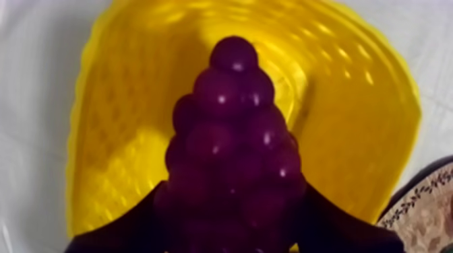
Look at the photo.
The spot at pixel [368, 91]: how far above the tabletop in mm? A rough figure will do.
68mm
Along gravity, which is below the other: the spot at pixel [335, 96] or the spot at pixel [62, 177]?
the spot at pixel [62, 177]
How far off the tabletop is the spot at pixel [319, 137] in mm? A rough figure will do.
24mm
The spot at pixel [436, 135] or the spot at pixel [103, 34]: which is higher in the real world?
the spot at pixel [103, 34]
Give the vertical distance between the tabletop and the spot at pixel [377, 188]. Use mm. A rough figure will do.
104mm
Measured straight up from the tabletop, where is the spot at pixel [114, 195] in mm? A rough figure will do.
61mm
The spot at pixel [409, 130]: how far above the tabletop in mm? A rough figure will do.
109mm
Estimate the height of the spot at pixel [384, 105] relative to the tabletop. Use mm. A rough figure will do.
85mm
